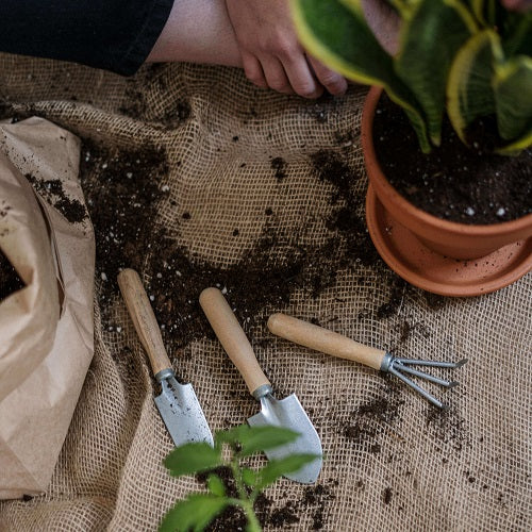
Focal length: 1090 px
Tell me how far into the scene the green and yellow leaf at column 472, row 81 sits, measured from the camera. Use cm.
approx. 75.1 centimetres

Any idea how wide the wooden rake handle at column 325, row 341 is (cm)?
approx. 1.9 centimetres

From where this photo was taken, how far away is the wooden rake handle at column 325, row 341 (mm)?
approx. 964 millimetres

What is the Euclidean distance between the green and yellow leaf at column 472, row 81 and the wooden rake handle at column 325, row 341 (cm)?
approx. 30.1 centimetres

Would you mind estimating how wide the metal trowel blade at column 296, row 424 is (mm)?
approx. 48 millimetres

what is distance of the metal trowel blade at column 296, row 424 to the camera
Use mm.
approx. 964 millimetres

